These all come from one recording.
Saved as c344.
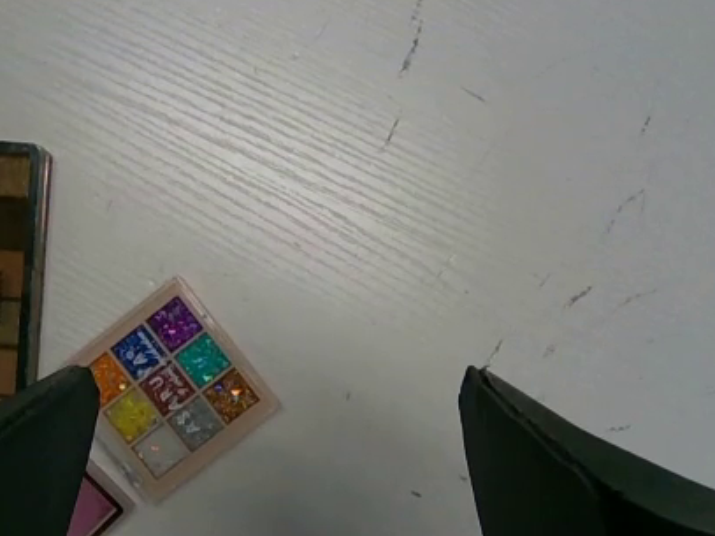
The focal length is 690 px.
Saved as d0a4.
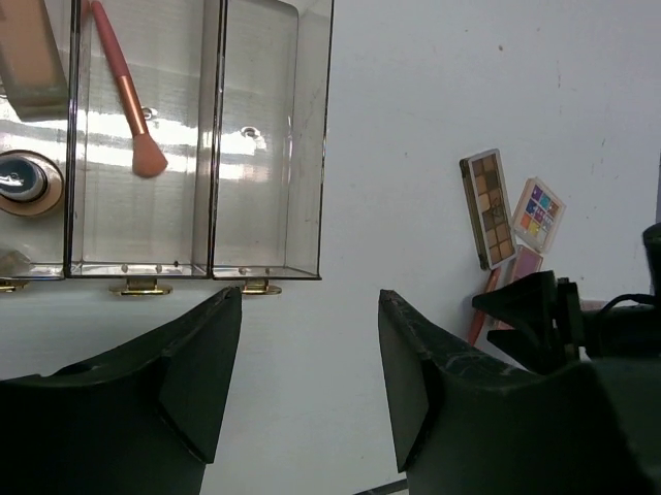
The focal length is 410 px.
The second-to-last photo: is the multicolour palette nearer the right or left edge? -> left
